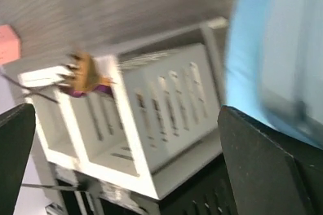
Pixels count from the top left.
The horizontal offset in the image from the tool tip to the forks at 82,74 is 2.6 cm left.
